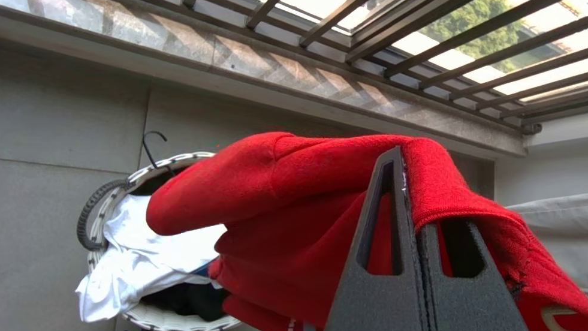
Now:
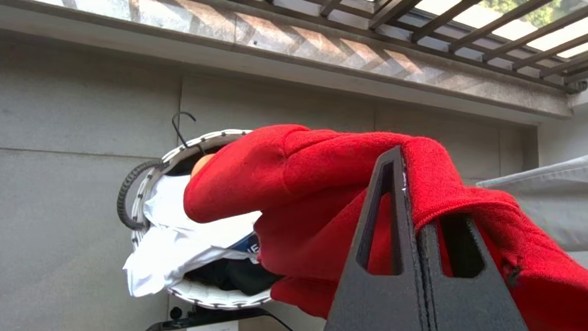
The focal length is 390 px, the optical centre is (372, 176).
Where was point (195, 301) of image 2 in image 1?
[151, 327]
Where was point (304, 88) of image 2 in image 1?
[275, 110]
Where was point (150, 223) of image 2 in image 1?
[109, 244]
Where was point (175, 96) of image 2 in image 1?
[142, 110]
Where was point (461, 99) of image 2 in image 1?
[426, 133]
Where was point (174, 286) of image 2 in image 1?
[130, 311]
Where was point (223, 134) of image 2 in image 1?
[194, 156]
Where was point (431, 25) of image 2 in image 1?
[406, 63]
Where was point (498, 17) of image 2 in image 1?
[471, 61]
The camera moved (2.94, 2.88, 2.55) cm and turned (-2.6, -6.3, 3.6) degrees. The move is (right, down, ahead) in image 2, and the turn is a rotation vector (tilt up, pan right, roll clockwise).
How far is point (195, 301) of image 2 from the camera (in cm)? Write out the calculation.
Same point in image 1: (151, 327)
Lens distortion: small
Corrected for the turn = (151, 327) rotated by (2.6, 6.3, -3.6) degrees = (216, 311)
Parallax in x = 216 - 195 = 21 px
Pixels from centre = 216 - 372 = -156 px
Depth = (focal length · move right - pixels from centre · move ahead) / parallax = (390 · 2.94 - (-156) · 2.55) / 21 = (1146.6 - (-397.8)) / 21 = 1544.4 / 21 = 73.5 cm
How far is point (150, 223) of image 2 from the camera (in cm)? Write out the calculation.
Same point in image 1: (109, 244)
Lens distortion: small
Corrected for the turn = (109, 244) rotated by (2.6, 6.3, -3.6) degrees = (173, 236)
Parallax in x = 173 - 150 = 23 px
Pixels from centre = 173 - 372 = -199 px
Depth = (focal length · move right - pixels from centre · move ahead) / parallax = (390 · 2.94 - (-199) · 2.55) / 23 = (1146.6 - (-507.45)) / 23 = 1654.05 / 23 = 71.9 cm
